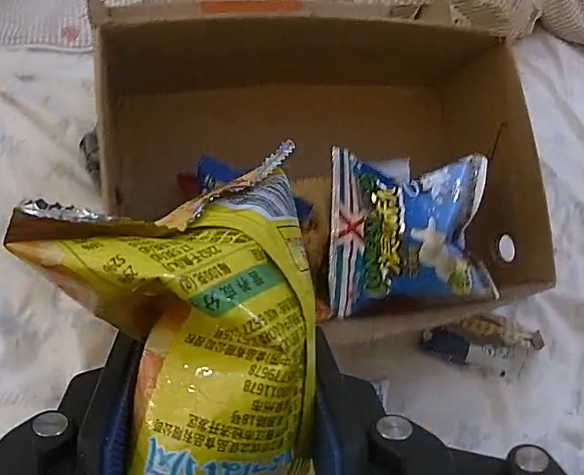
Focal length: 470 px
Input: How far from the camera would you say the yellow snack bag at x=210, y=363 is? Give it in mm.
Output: 79
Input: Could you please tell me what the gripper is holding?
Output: A yellow snack bag
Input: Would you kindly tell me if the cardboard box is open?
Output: Yes, it is open
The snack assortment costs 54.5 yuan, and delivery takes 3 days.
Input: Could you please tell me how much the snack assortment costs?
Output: 54.5 yuan
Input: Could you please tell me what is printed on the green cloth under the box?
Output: The cloth is whitish, not green
